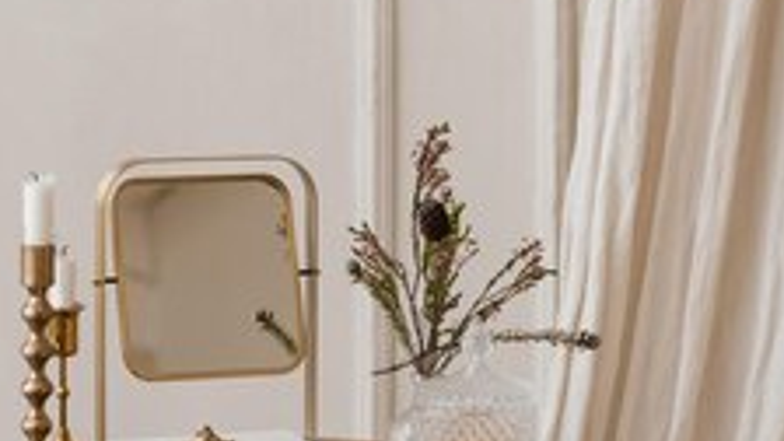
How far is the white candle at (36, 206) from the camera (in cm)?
273.2
